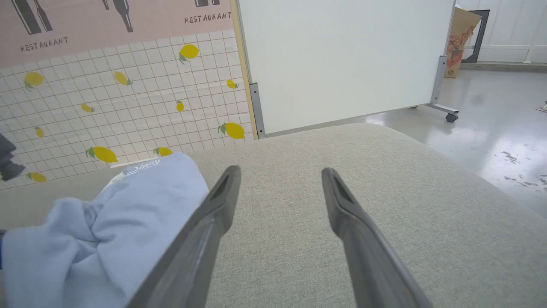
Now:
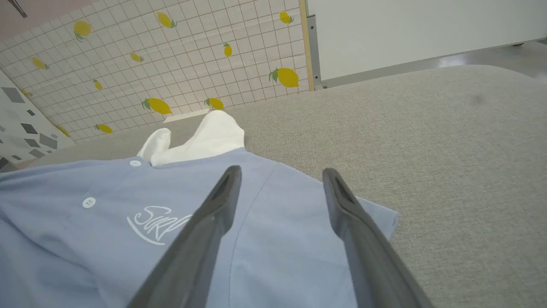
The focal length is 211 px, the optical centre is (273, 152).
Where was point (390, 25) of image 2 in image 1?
[316, 93]
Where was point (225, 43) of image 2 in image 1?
[178, 101]
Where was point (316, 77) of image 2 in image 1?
[260, 131]
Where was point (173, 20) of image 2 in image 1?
[130, 79]
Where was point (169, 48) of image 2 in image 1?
[122, 102]
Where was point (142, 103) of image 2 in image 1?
[87, 151]
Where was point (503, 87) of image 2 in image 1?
[372, 138]
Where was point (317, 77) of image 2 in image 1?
[262, 131]
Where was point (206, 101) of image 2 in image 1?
[155, 150]
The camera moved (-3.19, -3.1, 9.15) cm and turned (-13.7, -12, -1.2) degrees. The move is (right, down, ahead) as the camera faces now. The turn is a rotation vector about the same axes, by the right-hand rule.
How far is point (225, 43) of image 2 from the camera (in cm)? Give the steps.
In image 1: (178, 101)
Lens distortion: small
Without the rotation = (178, 101) rotated by (13.7, 12, 1.2) degrees = (223, 47)
Disparity in y = 47 - 43 = 4 px, too small to triangulate
Depth ≈ 78.7 cm
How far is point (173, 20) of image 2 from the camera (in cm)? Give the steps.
In image 1: (130, 79)
Lens distortion: small
Without the rotation = (130, 79) rotated by (13.7, 12, 1.2) degrees = (177, 26)
Disparity in y = 26 - 20 = 6 px, too small to triangulate
Depth ≈ 73.6 cm
